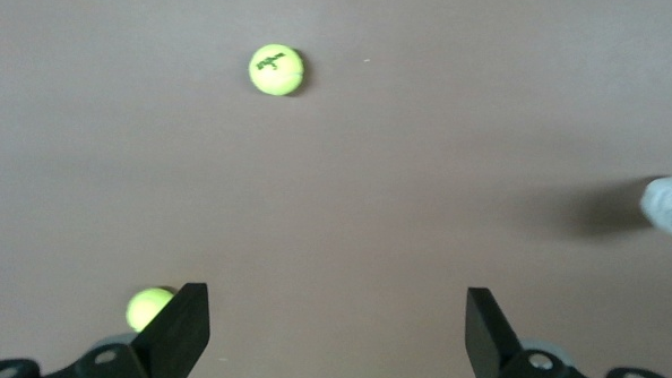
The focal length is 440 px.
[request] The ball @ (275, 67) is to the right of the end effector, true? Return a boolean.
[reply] False
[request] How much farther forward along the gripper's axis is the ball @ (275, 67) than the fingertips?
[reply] 41.6 cm
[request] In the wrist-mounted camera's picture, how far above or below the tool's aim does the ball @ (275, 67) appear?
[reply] 12.9 cm up
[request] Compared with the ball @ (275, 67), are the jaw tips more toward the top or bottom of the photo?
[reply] Bottom
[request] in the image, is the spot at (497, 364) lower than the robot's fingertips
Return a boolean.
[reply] True
